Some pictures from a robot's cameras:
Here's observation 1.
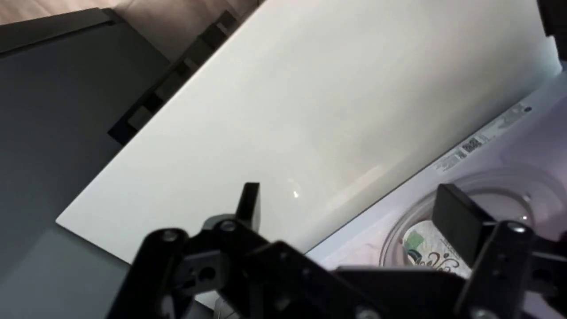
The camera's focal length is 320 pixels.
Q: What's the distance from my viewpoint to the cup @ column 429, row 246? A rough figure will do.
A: approx. 46 centimetres
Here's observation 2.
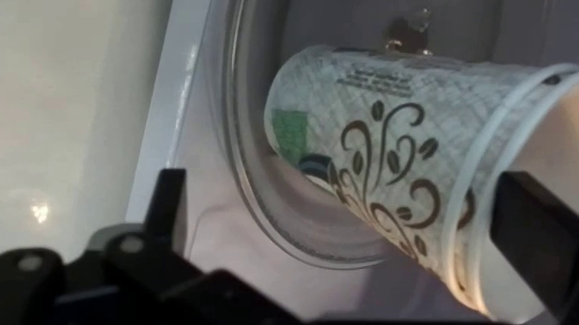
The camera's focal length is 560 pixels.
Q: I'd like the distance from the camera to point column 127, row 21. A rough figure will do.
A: approx. 27 centimetres
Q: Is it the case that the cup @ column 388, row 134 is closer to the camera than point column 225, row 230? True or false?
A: true
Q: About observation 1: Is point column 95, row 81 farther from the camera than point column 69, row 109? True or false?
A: true
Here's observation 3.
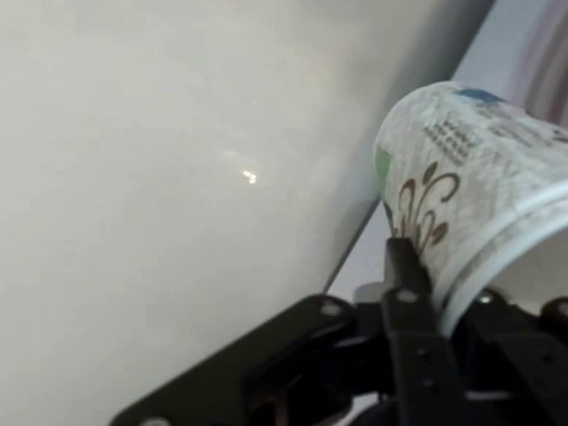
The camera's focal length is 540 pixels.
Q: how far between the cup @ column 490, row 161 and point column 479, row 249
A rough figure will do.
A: approx. 3 centimetres
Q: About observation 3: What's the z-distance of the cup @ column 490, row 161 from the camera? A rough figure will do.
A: approx. 14 centimetres
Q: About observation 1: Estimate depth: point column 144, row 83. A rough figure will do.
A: approx. 94 centimetres
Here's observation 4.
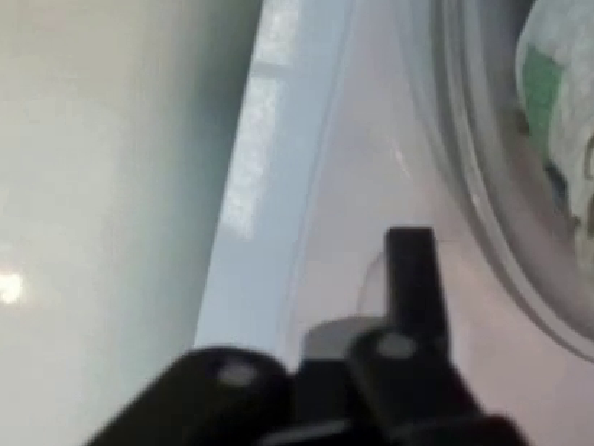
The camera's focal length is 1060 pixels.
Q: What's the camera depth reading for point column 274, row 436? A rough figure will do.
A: approx. 12 centimetres
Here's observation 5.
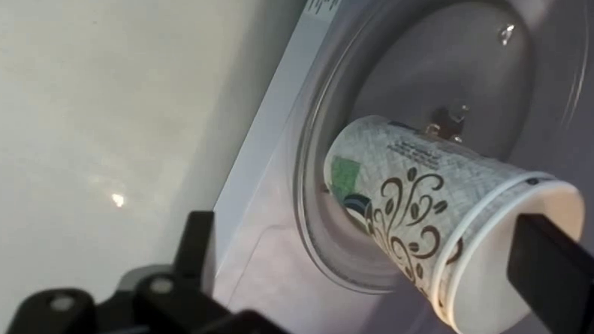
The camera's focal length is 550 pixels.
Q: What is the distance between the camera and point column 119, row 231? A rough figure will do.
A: approx. 36 centimetres
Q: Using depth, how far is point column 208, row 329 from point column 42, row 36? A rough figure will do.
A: approx. 24 centimetres
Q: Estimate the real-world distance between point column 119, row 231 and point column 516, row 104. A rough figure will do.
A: approx. 31 centimetres
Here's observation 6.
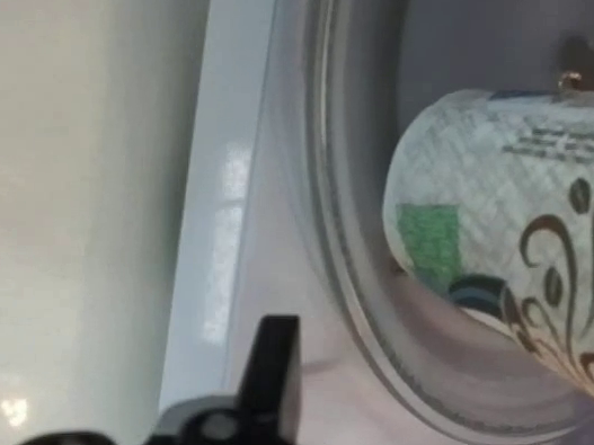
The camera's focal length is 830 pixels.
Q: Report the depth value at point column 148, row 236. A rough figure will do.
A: approx. 26 centimetres
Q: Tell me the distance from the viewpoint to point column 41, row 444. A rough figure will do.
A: approx. 11 centimetres
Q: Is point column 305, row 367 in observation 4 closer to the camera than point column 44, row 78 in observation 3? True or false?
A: true
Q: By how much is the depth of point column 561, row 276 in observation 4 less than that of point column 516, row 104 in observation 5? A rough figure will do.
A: 16 centimetres
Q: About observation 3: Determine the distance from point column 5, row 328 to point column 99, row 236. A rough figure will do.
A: approx. 7 centimetres
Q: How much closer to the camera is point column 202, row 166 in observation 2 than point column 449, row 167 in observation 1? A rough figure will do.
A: 14 centimetres
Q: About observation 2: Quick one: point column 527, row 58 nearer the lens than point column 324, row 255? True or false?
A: false
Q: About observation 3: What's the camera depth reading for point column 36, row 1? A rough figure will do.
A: approx. 22 centimetres
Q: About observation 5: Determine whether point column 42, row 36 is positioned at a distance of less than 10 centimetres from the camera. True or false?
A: false
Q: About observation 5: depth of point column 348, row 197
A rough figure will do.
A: approx. 35 centimetres
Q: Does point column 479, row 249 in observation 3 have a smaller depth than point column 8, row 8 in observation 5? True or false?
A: true
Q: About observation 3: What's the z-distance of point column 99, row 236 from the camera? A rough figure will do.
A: approx. 28 centimetres
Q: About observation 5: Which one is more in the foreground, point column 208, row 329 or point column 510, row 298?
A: point column 208, row 329
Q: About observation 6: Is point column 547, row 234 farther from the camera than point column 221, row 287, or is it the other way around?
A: point column 221, row 287
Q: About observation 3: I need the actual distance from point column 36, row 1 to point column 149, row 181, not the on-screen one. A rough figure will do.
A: approx. 9 centimetres
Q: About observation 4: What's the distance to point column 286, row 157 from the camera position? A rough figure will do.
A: approx. 24 centimetres
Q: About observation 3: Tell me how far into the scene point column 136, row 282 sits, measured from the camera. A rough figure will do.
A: approx. 30 centimetres
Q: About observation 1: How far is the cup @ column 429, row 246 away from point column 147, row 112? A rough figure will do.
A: approx. 48 centimetres
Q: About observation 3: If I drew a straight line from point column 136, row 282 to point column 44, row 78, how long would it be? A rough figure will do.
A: approx. 12 centimetres
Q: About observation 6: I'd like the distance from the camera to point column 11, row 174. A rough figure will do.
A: approx. 23 centimetres
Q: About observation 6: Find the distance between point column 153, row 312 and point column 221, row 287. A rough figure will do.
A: approx. 4 centimetres
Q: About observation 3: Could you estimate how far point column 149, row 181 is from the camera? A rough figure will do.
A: approx. 27 centimetres
